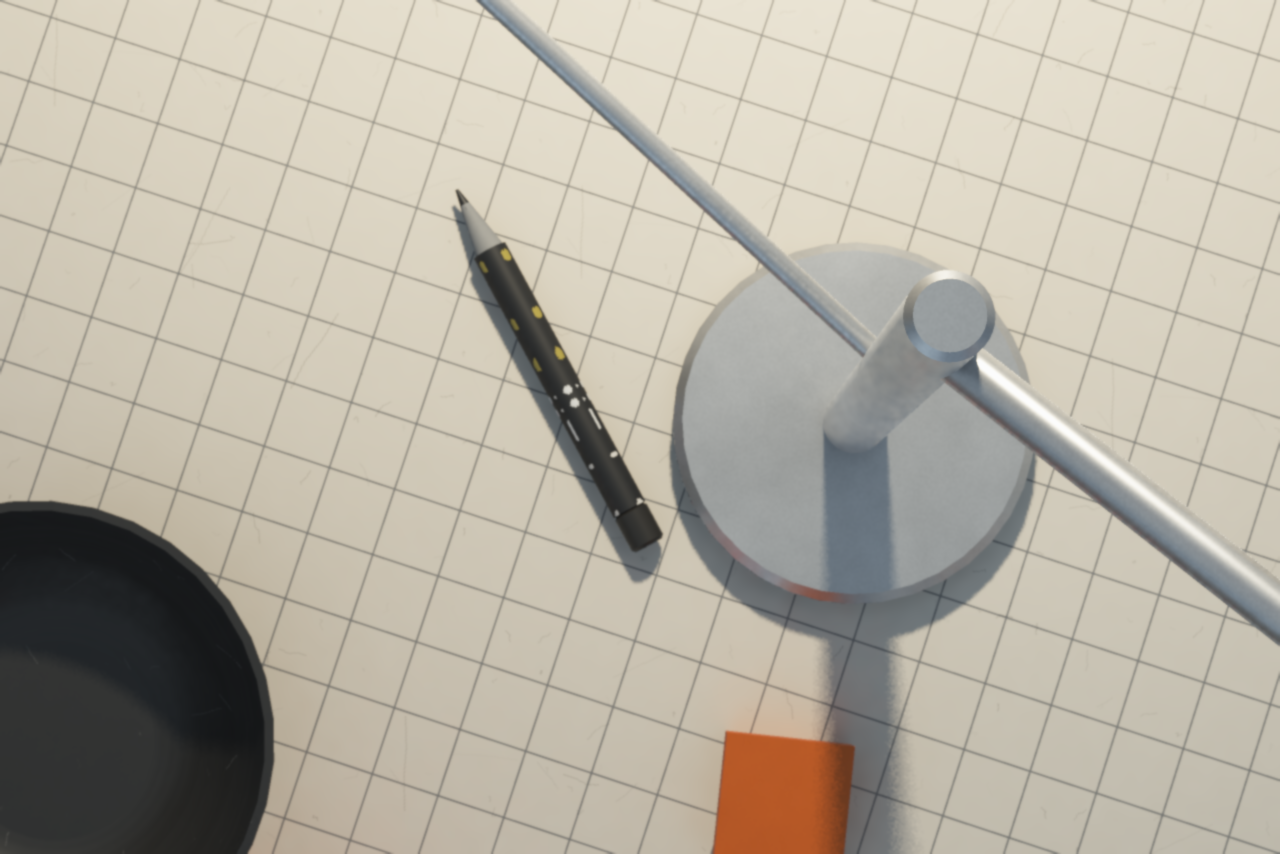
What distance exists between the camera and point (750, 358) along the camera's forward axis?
0.987 meters

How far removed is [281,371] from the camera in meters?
1.002

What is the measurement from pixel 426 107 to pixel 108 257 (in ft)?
0.371

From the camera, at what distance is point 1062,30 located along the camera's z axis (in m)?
1.009

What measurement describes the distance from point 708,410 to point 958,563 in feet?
0.303

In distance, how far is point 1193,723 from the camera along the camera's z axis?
0.993 m

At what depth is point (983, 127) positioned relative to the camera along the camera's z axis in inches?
39.63

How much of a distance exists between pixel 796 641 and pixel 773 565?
0.094 feet

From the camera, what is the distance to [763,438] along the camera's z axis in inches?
38.80

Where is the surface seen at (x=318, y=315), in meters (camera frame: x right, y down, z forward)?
(-0.103, -0.036, 1.003)

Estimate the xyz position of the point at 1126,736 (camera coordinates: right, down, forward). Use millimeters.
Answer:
(154, 98, 993)

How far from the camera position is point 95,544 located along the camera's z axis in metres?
0.970

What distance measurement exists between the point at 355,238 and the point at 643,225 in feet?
0.304

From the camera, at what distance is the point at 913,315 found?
67.4 cm

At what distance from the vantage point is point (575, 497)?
0.998 meters

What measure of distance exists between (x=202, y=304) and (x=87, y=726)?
13.9 cm

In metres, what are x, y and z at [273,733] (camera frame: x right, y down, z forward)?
(-0.111, 0.093, 0.951)

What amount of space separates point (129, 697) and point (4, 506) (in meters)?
0.078
